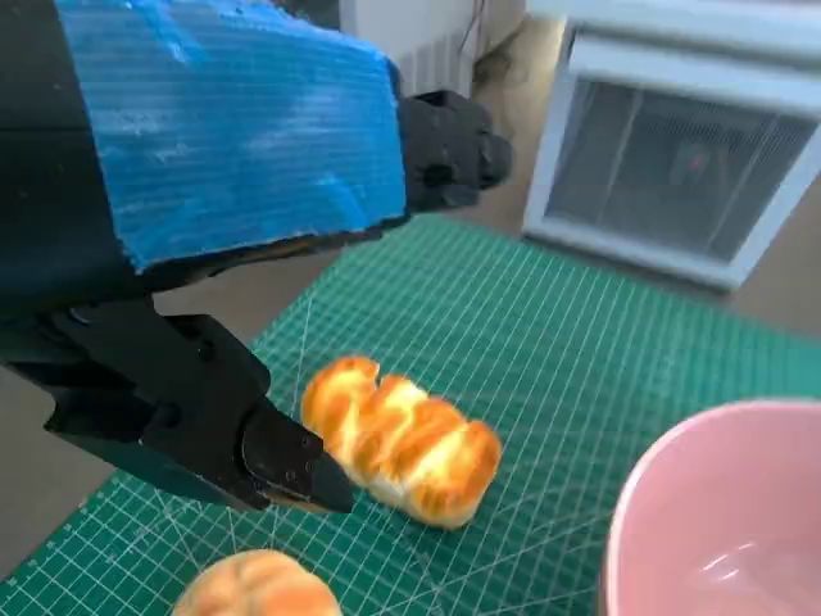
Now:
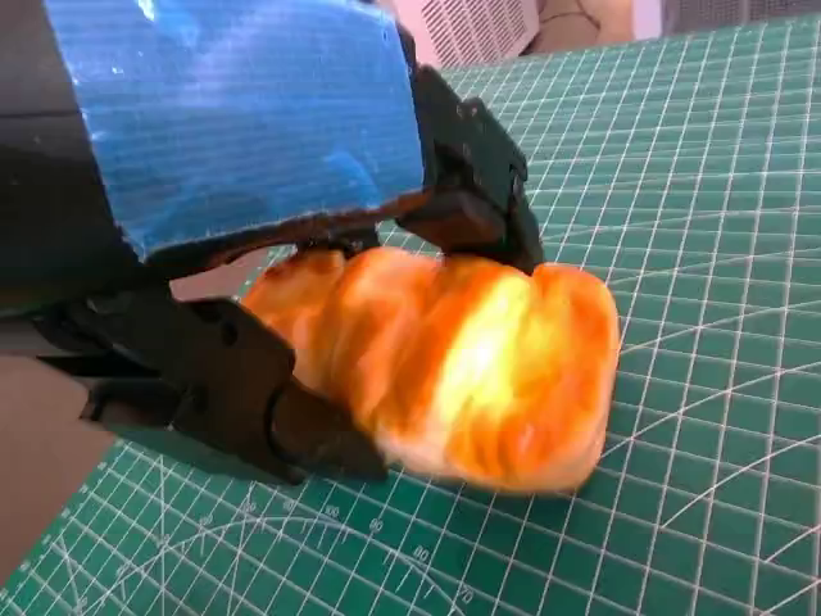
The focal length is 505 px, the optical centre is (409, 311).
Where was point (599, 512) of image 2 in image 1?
[473, 546]
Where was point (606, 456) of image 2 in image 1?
[481, 519]
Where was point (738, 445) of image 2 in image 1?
[538, 525]
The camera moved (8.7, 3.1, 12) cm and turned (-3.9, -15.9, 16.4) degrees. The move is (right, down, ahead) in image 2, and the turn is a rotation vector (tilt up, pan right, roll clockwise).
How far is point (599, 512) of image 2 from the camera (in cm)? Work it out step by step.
In image 1: (473, 546)
Lens distortion: small
Corrected for the turn = (473, 546) rotated by (3.9, 15.9, -16.4) degrees = (685, 476)
Disparity in x = 685 - 599 = 86 px
Pixels from centre = 685 - 409 = 276 px
Depth = (focal length × move right - pixels from centre × move ahead) / disparity = (505 × 8.7 - 276 × 12) / 86 = (4393.5 - 3312) / 86 = 1081.5 / 86 = 12.6 cm
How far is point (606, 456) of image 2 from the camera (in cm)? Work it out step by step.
In image 1: (481, 519)
Lens distortion: small
Corrected for the turn = (481, 519) rotated by (3.9, 15.9, -16.4) degrees = (686, 447)
Disparity in x = 686 - 606 = 80 px
Pixels from centre = 686 - 409 = 277 px
Depth = (focal length × move right - pixels from centre × move ahead) / disparity = (505 × 8.7 - 277 × 12) / 80 = (4393.5 - 3324) / 80 = 1069.5 / 80 = 13.4 cm
